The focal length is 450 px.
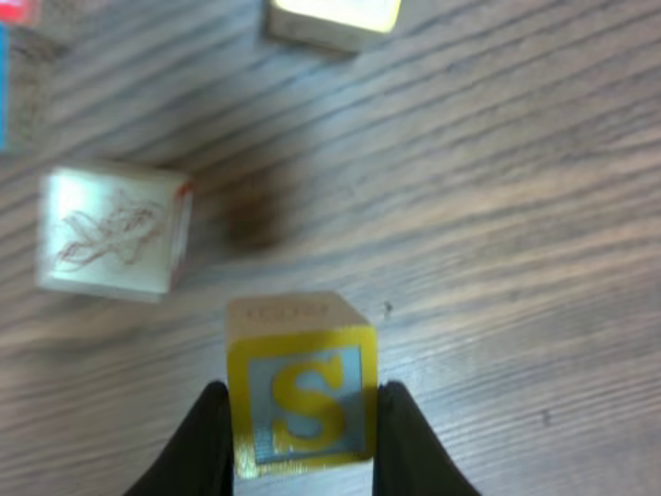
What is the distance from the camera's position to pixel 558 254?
0.17 metres

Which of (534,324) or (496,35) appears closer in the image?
(496,35)

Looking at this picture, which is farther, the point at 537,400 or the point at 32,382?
the point at 537,400

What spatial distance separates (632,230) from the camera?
170 mm

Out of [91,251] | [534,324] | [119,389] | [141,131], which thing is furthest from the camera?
[534,324]

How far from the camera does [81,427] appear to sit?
0.15m

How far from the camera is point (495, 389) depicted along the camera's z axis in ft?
0.59

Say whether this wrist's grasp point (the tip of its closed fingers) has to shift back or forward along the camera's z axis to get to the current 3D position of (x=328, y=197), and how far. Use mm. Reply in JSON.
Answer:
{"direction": "forward", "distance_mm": 53}

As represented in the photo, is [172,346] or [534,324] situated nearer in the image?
[172,346]

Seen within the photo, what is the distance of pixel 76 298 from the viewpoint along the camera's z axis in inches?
5.62

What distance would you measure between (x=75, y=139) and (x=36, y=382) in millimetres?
86

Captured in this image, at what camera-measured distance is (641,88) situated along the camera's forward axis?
15.6 centimetres

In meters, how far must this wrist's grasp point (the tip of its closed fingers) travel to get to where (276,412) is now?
0.008

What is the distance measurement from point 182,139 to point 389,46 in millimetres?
70

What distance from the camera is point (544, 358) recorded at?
0.18 metres

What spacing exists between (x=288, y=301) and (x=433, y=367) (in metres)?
0.08

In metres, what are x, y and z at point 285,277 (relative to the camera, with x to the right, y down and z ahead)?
(-0.016, 0.010, 0.153)

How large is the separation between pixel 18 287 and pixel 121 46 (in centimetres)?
8.4

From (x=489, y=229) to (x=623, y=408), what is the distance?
0.333 ft

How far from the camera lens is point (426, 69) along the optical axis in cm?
14.3

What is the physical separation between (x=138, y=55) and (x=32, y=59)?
0.03 m

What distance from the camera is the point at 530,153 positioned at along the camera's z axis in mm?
156

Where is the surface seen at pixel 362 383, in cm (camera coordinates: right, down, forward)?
(0.6, 2.7, 9.1)

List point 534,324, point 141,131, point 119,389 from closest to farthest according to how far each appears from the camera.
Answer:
point 141,131, point 119,389, point 534,324

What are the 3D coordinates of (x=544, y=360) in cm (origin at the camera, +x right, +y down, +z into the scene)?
(8.2, 4.4, 17.9)

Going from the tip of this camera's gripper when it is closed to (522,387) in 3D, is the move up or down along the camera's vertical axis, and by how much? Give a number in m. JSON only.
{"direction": "down", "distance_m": 0.021}

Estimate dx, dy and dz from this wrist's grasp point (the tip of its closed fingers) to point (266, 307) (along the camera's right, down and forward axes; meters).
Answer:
(-0.008, -0.019, 0.014)
